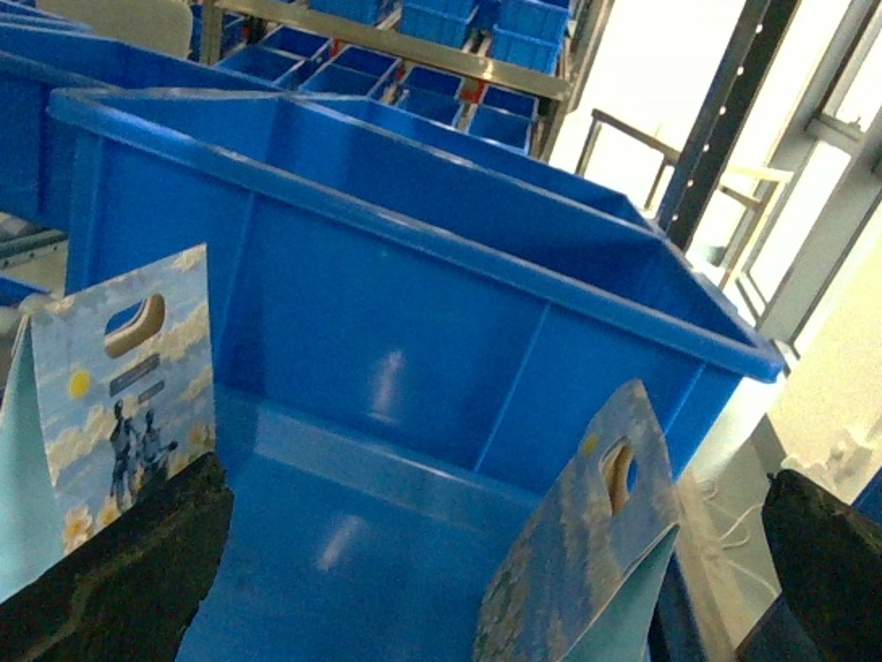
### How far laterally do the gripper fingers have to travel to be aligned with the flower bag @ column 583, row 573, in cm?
Something like 4.3 centimeters to the right.

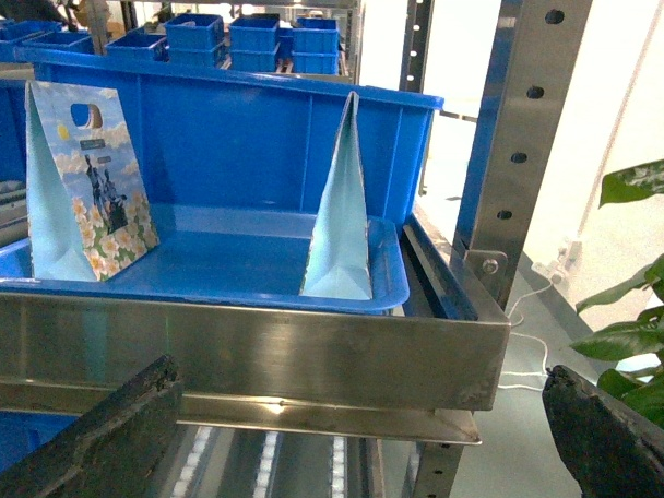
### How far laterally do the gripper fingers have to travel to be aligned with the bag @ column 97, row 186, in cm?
Something like 20.1 centimeters to the left.

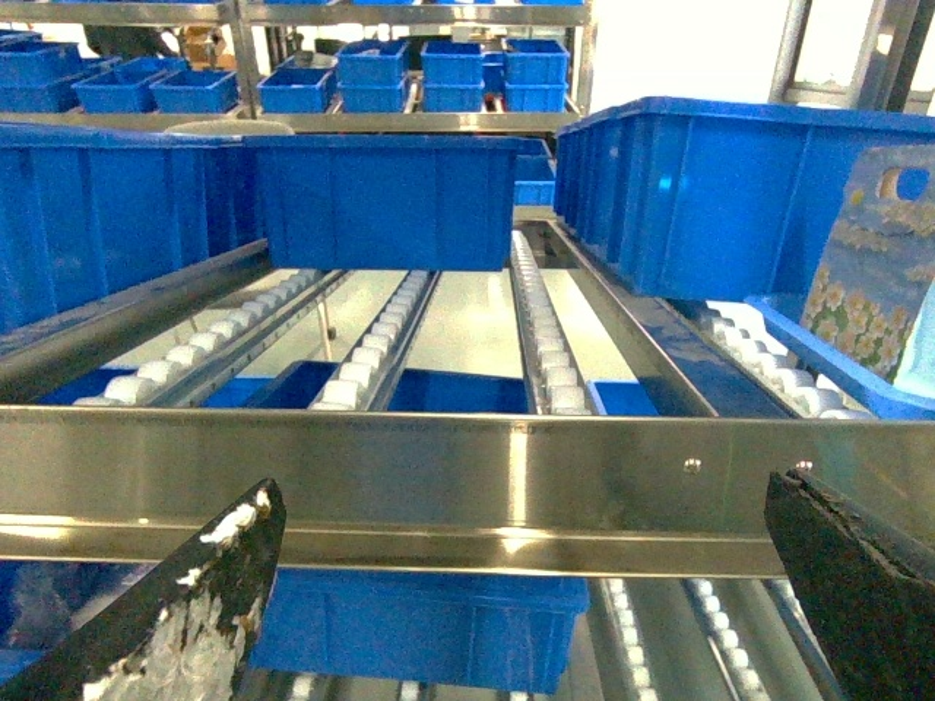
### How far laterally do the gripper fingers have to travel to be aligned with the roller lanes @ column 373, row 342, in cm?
Something like 10.1 centimeters to the left.

